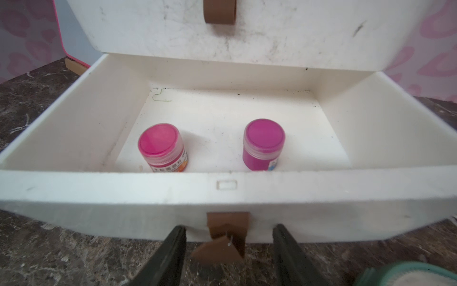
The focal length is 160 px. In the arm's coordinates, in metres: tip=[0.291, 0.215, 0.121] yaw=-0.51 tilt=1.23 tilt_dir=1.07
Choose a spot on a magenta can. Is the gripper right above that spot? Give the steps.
Magenta can: pixel (264, 138)
Spot straight below the gripper: (227, 235)
Gap right in the picture ~ 0.029 m
Gap up in the picture ~ 0.062 m
Picture right, in the arm's axes = (cos(yaw), sin(yaw)) = (cos(-0.51), sin(-0.51)) = (0.873, -0.488)
Picture up, in the arm's axes = (-sin(yaw), cos(yaw)) = (0.488, 0.873)
Move = gap right * picture right + gap up * picture up = 0.029 * (0.873, -0.488) + 0.062 * (0.488, 0.873) = (0.056, 0.040) m
Goal = tip + move = (0.291, 0.215) + (0.056, 0.040) = (0.347, 0.255) m
Distance to move = sqrt(0.056**2 + 0.040**2) = 0.069 m
Lined up (within 0.02 m)? 0.069 >= 0.02, so no
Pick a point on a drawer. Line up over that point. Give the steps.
Drawer: pixel (357, 143)
Spot straight below the gripper: (227, 235)
Gap right in the picture ~ 0.120 m
Gap up in the picture ~ 0.074 m
Picture right, in the arm's axes = (cos(yaw), sin(yaw)) = (cos(-0.51), sin(-0.51)) = (0.873, -0.488)
Picture up, in the arm's axes = (-sin(yaw), cos(yaw)) = (0.488, 0.873)
Move = gap right * picture right + gap up * picture up = 0.120 * (0.873, -0.488) + 0.074 * (0.488, 0.873) = (0.141, 0.006) m
Goal = tip + move = (0.291, 0.215) + (0.141, 0.006) = (0.432, 0.221) m
Distance to move = sqrt(0.141**2 + 0.006**2) = 0.141 m
Lined up before the move (within 0.02 m)? 0.141 >= 0.02, so no
